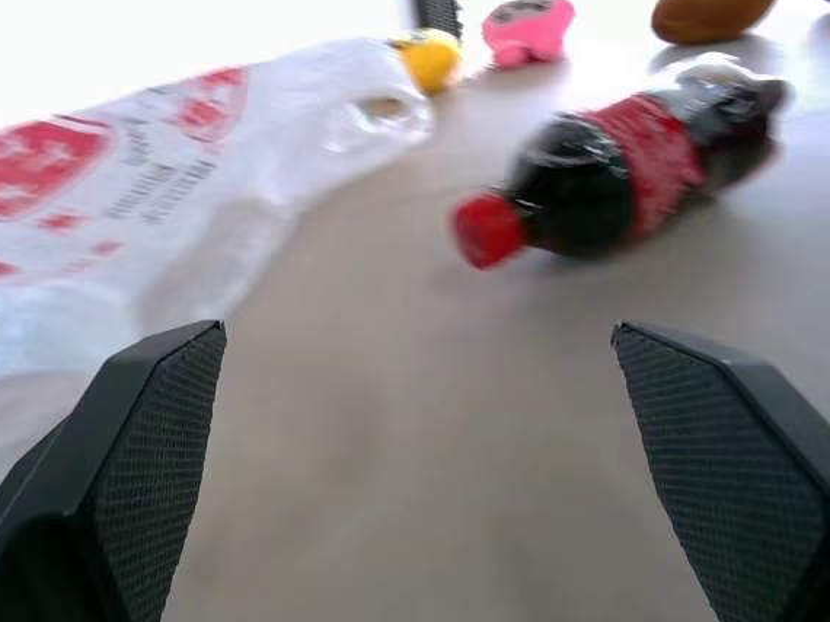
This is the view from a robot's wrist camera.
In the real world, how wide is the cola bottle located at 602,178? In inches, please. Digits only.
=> 2.2
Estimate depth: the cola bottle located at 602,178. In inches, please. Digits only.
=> 9.0
